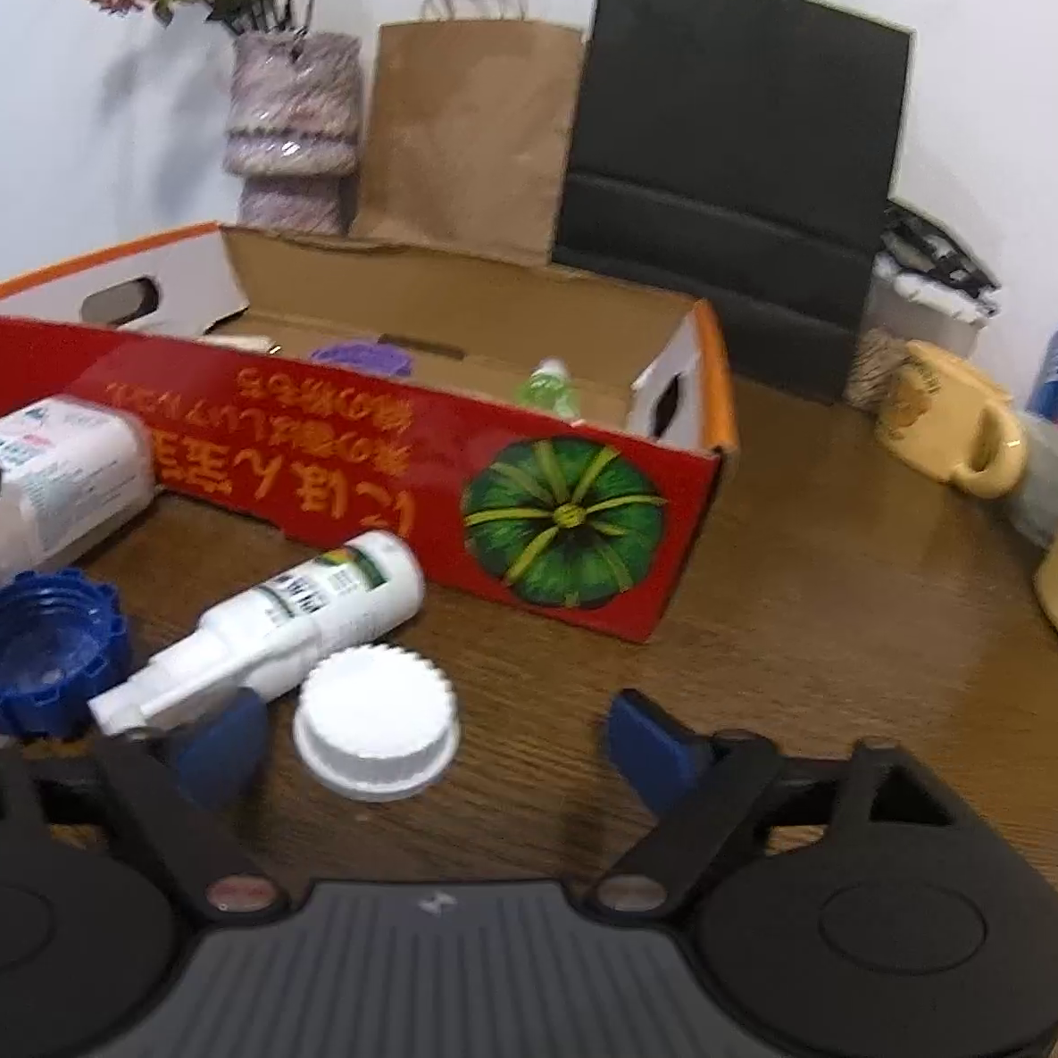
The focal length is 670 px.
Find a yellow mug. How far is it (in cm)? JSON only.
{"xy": [945, 419], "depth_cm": 36.0}
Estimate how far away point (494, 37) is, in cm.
46.5
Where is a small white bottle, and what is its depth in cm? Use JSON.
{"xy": [266, 637], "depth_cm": 16.1}
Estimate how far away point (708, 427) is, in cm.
19.1
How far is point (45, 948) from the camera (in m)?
0.04
